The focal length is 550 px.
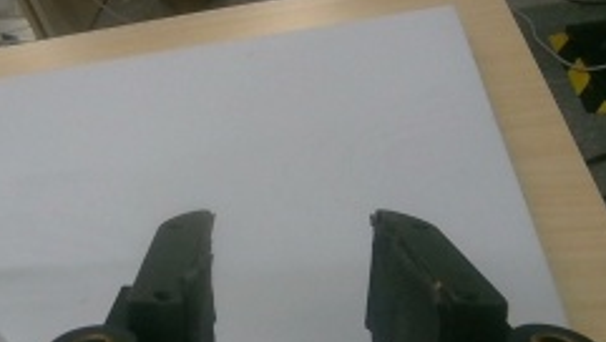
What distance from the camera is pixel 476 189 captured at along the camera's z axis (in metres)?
0.254

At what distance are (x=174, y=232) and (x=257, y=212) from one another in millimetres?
171

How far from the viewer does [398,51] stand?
34.3 centimetres

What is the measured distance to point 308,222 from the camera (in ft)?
0.831

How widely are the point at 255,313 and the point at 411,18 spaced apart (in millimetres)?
230

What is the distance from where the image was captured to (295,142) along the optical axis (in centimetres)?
29.6

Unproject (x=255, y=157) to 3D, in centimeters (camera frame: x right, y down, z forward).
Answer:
(-2.6, -0.7, 29.2)

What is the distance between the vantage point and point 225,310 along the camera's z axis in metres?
0.223

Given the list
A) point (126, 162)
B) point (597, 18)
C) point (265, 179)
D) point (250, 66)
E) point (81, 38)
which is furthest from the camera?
point (597, 18)

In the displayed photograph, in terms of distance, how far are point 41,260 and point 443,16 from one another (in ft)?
0.915

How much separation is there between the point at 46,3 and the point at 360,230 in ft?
5.938

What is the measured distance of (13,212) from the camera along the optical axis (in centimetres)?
28.7

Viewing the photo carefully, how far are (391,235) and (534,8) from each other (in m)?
1.702

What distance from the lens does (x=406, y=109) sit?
0.302 meters

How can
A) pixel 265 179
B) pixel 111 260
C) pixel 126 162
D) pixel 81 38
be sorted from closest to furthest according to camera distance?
pixel 111 260, pixel 265 179, pixel 126 162, pixel 81 38

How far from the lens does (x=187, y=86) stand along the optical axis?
1.154 ft

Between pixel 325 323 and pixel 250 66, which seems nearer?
pixel 325 323

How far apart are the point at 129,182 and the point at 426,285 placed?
0.242 meters

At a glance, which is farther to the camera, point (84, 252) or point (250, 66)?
point (250, 66)

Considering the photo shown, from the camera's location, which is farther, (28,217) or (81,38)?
(81,38)

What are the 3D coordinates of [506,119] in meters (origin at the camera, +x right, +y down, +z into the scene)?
(0.110, -0.027, 0.314)

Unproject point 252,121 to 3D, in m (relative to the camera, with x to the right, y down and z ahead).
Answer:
(-0.030, -0.027, 0.314)

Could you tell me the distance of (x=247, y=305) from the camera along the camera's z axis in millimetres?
224
